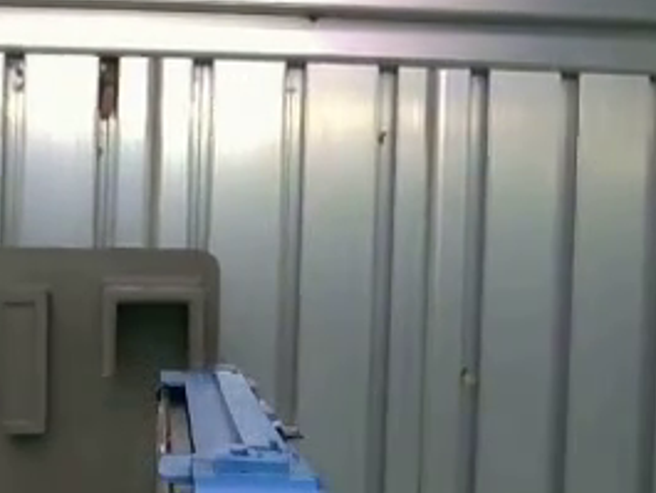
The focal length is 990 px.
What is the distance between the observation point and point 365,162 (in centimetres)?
42.9

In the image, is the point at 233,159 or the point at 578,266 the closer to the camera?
the point at 233,159

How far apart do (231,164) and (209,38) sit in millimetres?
55

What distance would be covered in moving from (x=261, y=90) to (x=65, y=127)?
0.085 meters

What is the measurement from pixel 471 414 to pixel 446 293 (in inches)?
2.12

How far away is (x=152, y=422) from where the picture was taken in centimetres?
40.5

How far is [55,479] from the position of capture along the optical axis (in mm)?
398

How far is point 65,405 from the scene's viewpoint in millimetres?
397

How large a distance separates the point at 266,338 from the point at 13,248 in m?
0.113

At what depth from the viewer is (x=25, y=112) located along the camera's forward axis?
0.402 meters

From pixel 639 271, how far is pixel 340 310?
0.133 m

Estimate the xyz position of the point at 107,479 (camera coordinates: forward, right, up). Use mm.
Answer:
(401, -92, -97)

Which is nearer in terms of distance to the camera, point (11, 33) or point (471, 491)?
point (11, 33)

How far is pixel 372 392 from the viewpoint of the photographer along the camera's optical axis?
432 millimetres

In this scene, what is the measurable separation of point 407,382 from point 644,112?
0.157 meters

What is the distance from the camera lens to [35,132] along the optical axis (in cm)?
40.1

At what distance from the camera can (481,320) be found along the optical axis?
441 millimetres

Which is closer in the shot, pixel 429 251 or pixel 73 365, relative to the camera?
pixel 73 365

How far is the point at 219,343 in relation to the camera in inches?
16.11

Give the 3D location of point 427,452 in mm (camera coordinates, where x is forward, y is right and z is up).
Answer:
(438, 41, -89)

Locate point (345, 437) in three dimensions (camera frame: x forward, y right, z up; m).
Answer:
(0.430, 0.006, -0.082)
